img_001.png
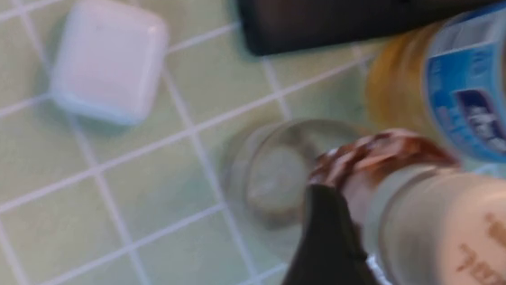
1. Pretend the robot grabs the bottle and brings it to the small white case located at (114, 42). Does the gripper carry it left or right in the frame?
left
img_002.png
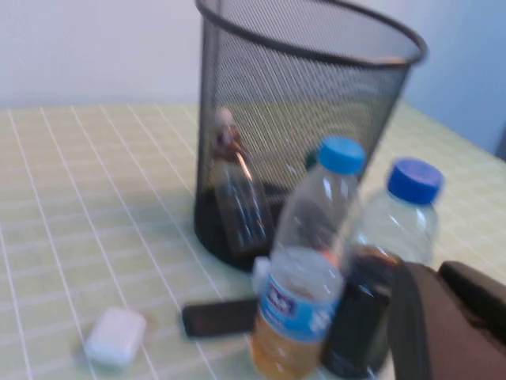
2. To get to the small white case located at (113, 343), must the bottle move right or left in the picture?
left
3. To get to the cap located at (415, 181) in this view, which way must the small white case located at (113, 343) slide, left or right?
right
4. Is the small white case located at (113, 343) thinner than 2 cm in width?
no
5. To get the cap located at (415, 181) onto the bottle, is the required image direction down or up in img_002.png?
down
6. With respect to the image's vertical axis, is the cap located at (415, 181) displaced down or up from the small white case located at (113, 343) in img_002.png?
up
